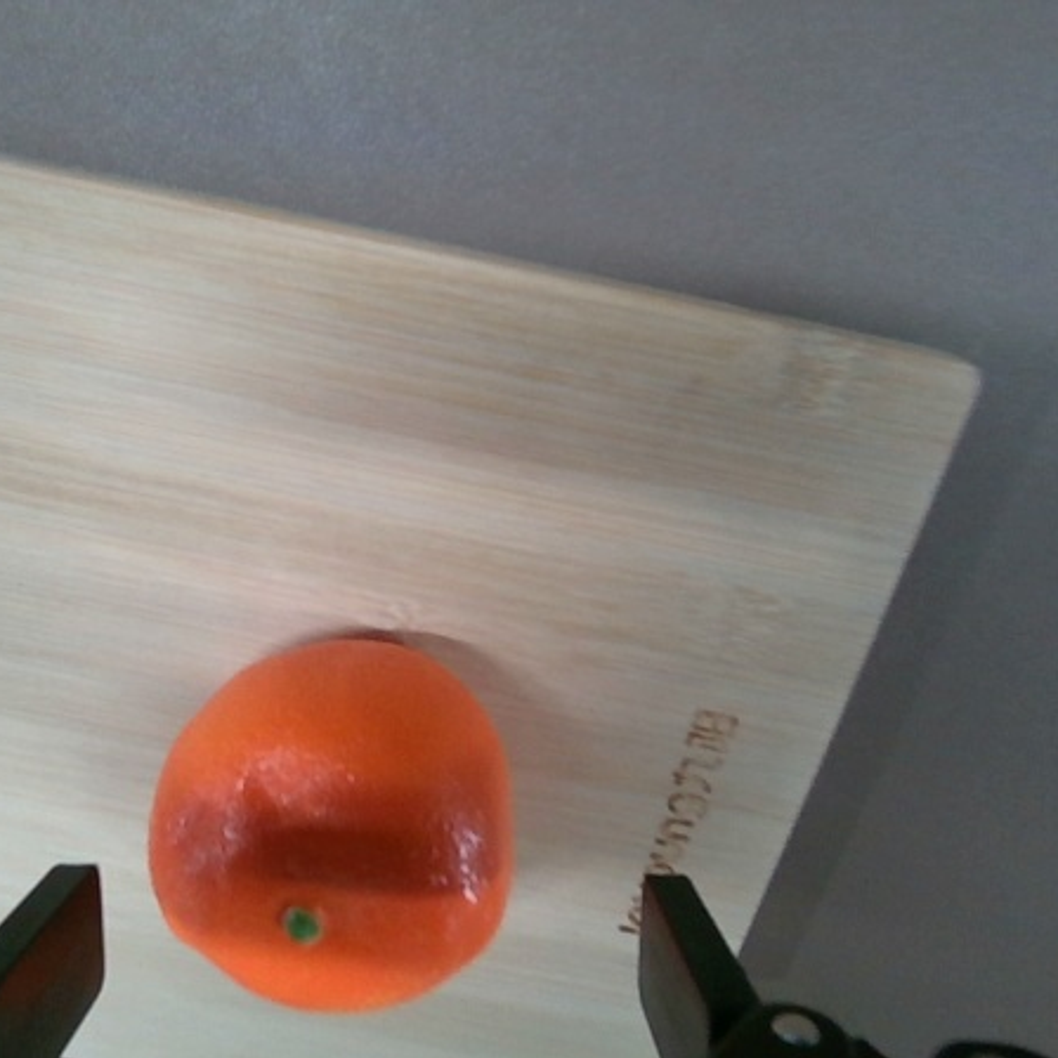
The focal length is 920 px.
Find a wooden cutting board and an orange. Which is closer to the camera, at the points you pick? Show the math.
Wooden cutting board: at (69, 447), depth ≈ 19.4 cm
Orange: at (331, 820), depth ≈ 16.6 cm
Depths: 16.6 < 19.4
Closer to the camera: orange
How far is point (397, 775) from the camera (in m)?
0.168
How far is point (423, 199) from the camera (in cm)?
18.2
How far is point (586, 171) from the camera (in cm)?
17.9
